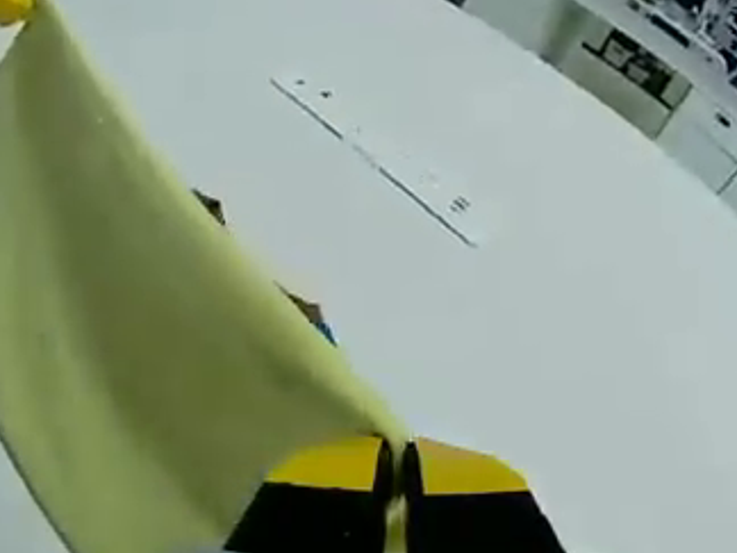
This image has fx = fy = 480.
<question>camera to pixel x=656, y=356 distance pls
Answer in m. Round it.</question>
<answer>Its depth is about 0.41 meters.</answer>
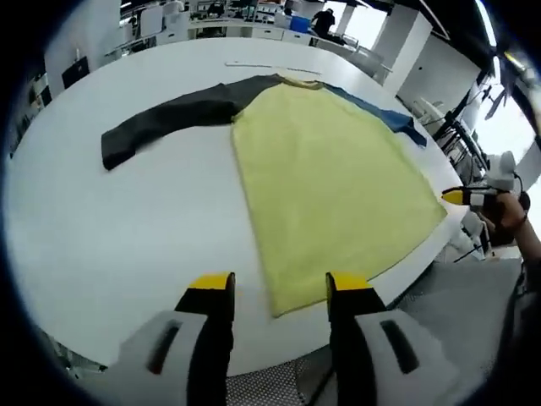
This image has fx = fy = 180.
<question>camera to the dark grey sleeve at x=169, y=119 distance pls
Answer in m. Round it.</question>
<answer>Its depth is about 0.20 meters.</answer>
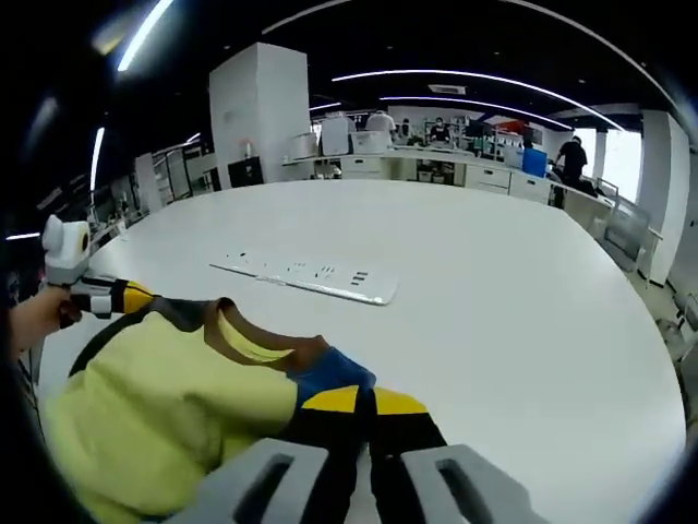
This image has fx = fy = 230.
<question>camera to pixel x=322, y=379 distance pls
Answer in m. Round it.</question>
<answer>Its depth is about 0.14 meters.</answer>
